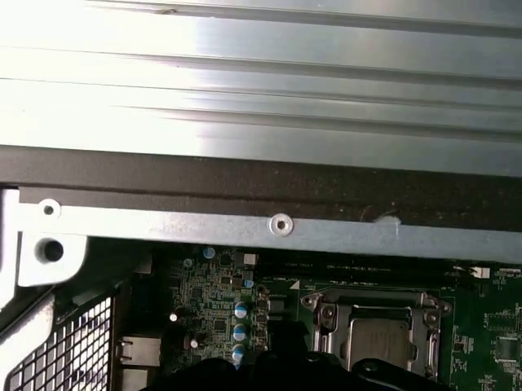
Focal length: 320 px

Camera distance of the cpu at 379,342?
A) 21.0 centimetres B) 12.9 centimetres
A
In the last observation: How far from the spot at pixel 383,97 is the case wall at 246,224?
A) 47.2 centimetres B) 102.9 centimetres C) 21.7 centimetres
C
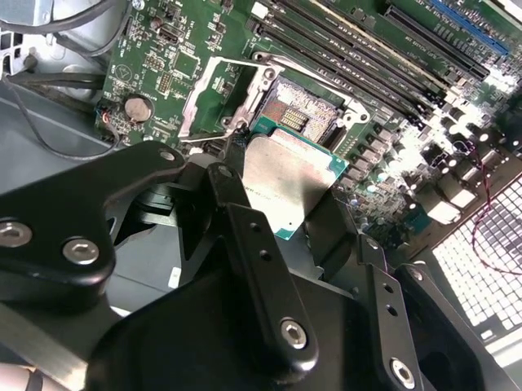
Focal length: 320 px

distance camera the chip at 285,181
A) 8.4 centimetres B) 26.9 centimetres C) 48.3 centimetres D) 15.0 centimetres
D
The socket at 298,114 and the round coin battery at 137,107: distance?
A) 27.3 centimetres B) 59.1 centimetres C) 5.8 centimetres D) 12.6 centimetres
D
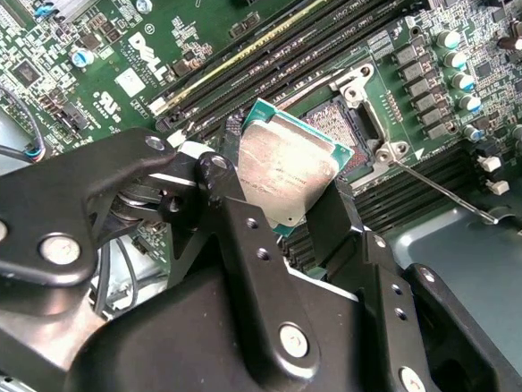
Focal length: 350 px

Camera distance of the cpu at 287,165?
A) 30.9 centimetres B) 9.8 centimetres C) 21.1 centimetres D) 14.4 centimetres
D
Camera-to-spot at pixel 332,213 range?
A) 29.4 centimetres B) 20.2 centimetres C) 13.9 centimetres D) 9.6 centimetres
C
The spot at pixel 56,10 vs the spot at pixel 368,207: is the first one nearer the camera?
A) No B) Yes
B
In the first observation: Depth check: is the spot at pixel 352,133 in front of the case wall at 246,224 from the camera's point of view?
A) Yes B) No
B
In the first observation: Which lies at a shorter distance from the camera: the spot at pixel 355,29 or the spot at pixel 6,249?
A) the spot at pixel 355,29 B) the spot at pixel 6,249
B
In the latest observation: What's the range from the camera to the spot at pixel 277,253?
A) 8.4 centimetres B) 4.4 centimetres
A
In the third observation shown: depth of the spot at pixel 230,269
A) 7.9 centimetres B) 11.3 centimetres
A
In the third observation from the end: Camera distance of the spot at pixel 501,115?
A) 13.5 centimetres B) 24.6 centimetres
B
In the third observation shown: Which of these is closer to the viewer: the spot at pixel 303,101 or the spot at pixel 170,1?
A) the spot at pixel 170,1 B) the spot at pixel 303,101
A
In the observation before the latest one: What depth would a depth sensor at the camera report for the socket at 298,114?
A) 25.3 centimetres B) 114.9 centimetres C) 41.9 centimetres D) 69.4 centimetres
A
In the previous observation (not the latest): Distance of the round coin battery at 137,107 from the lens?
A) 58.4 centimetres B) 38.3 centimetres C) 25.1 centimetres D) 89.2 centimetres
C
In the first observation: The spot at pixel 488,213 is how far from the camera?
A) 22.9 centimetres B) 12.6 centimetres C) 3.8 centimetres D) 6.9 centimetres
D
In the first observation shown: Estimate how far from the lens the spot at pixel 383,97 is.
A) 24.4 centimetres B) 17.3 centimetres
A
